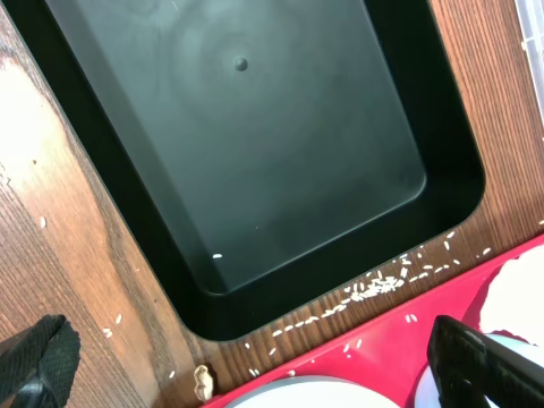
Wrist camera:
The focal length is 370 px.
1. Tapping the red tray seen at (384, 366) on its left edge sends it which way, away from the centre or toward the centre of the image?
away from the centre
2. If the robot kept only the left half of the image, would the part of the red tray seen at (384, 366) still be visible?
no
